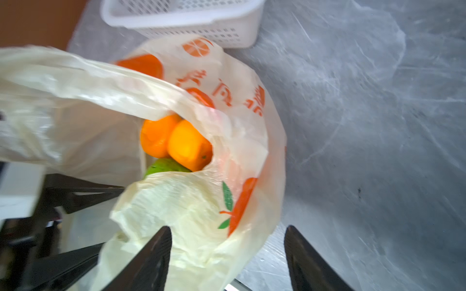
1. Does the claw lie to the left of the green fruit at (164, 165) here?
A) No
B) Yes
A) No
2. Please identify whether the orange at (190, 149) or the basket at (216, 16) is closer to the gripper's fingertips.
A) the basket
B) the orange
B) the orange
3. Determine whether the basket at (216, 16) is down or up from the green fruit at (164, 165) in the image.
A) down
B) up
B) up
